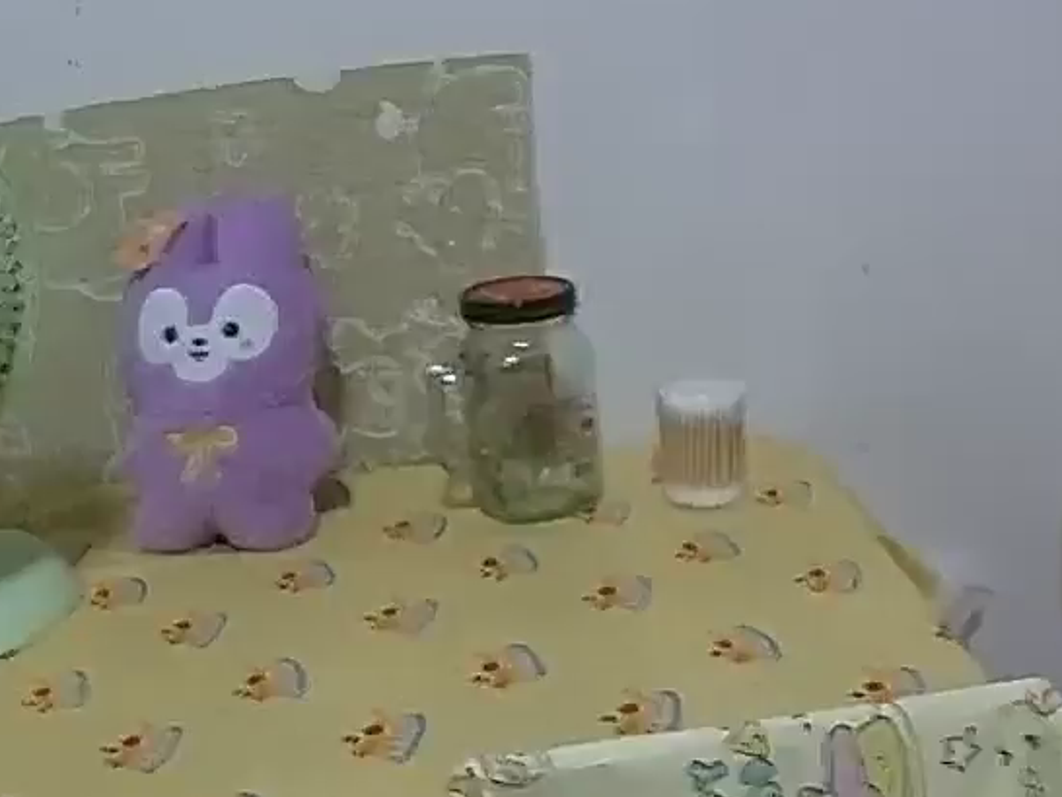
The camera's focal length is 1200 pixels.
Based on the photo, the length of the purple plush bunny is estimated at 22.5 centimeters.
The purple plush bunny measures 12.1 centimeters across.
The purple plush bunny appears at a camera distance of 73.7 centimeters.
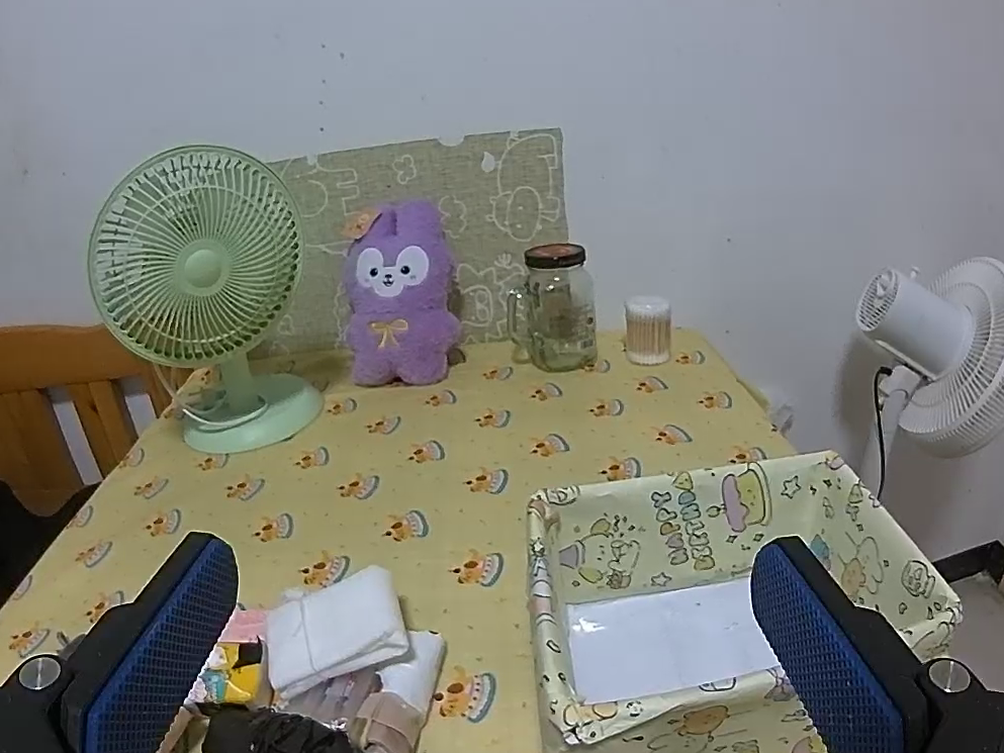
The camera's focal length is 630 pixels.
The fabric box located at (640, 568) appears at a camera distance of 35.9 centimeters.
